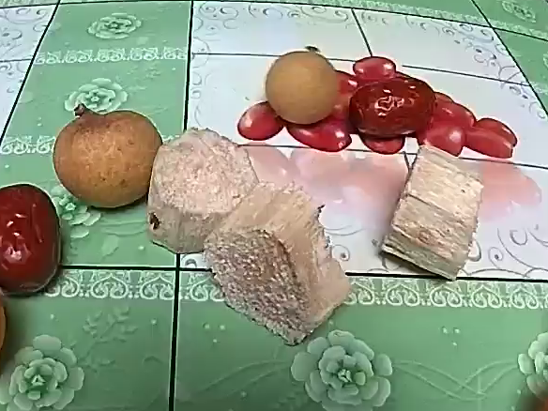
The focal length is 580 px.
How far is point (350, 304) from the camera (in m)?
0.14
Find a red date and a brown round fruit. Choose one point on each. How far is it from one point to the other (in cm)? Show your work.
Red date: at (15, 220), depth ≈ 13.1 cm
Brown round fruit: at (103, 152), depth ≈ 13.7 cm
Difference in the image plane ≈ 2.6 cm
Depth difference = 13.7 - 13.1 = 0.6 cm
Total distance = √(difference in the image plane² + depth difference²) = √(2.6² + 0.6²) = 2.7 cm
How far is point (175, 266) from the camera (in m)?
0.14
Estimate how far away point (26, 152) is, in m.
0.17
